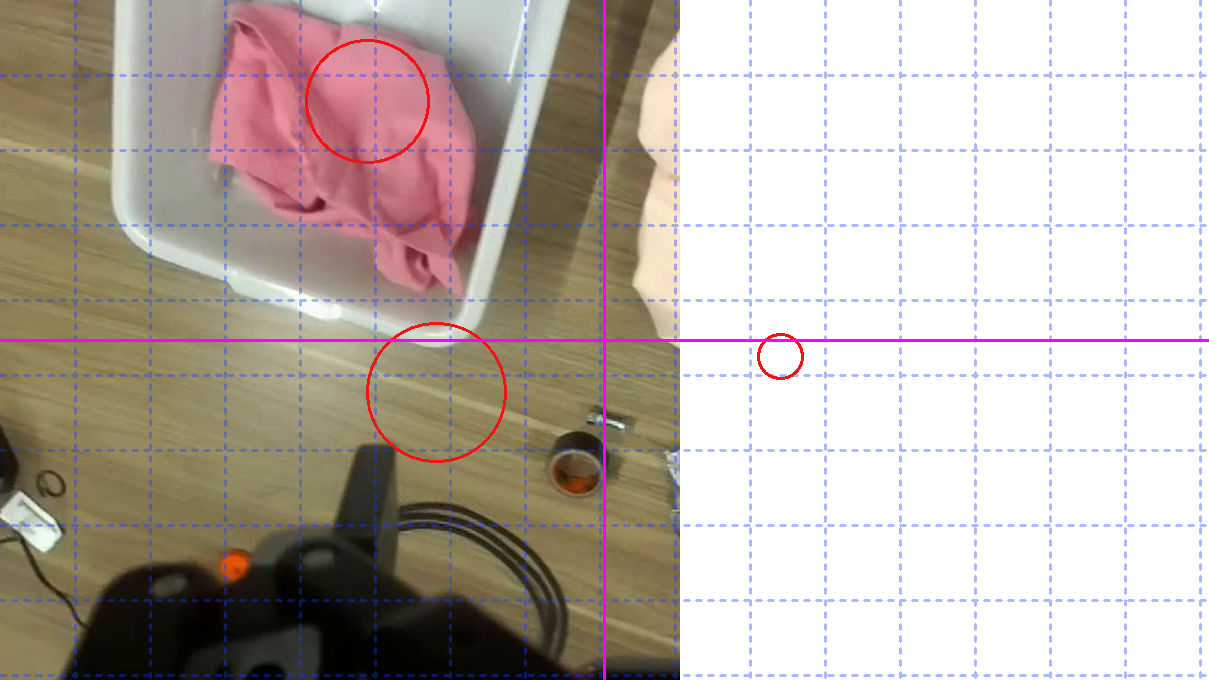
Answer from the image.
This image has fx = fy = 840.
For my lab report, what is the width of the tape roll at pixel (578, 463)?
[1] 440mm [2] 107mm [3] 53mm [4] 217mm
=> 3
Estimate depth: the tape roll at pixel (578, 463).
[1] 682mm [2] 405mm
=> 1
